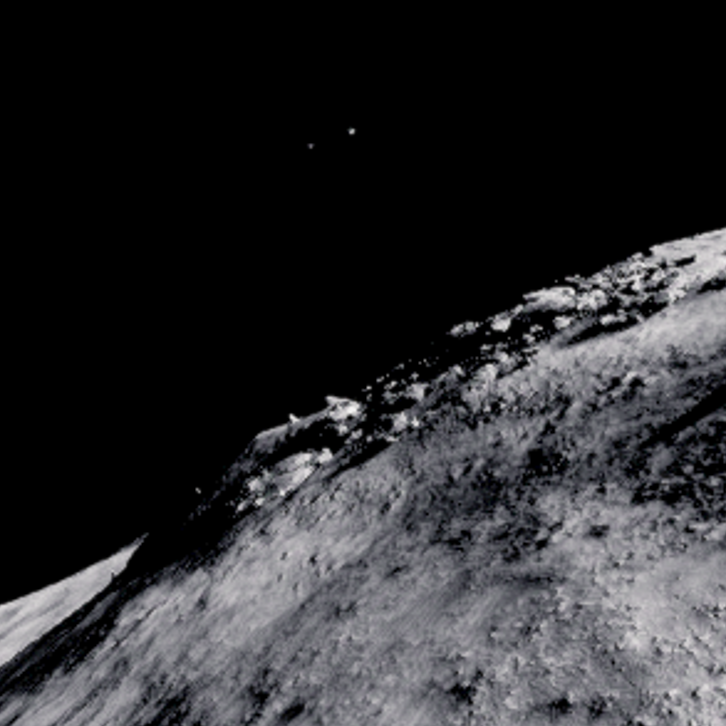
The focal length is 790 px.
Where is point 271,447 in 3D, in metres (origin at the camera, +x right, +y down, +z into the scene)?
(-3.82, 3.74, 32.82)

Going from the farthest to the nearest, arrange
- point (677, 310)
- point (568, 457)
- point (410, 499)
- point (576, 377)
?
point (677, 310)
point (576, 377)
point (410, 499)
point (568, 457)

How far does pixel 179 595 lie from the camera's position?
17.8m

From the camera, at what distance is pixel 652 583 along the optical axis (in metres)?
6.93

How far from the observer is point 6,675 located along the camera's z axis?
2142 cm

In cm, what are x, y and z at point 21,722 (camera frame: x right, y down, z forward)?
(-654, 691, 1416)

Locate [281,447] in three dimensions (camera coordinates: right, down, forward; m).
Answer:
(-3.25, 3.57, 31.30)

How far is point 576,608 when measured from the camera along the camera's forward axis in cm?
719

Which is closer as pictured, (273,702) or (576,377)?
(273,702)

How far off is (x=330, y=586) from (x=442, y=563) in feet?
9.58

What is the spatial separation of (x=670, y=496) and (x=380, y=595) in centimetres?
447

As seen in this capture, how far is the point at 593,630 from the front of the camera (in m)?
6.50

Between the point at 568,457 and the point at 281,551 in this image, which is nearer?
the point at 568,457

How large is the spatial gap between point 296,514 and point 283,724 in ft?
38.6

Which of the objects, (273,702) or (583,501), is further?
(583,501)

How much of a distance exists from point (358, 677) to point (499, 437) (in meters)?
9.68

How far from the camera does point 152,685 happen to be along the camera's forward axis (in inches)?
511

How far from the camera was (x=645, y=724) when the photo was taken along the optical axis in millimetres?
4722

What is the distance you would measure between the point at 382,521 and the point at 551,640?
968 cm

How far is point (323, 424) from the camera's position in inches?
1138

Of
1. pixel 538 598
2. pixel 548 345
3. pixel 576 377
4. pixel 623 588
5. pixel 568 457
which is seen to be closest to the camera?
pixel 623 588

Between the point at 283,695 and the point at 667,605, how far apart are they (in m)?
5.21

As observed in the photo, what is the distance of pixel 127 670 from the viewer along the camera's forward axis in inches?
566
